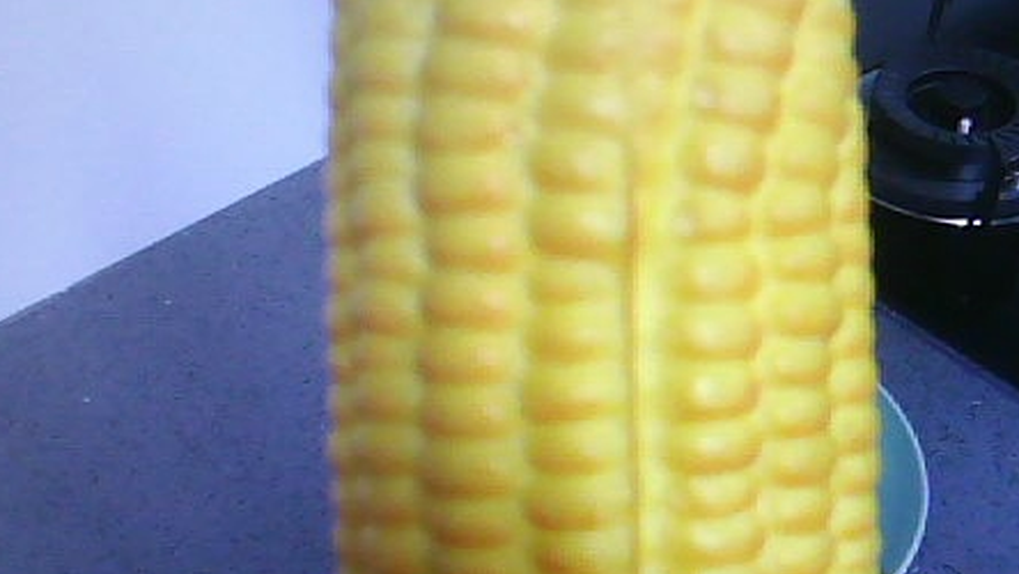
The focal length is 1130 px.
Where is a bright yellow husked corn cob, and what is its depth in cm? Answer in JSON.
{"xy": [600, 446], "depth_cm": 8.5}
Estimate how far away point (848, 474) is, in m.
0.096
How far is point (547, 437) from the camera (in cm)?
8.5
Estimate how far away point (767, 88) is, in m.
0.088
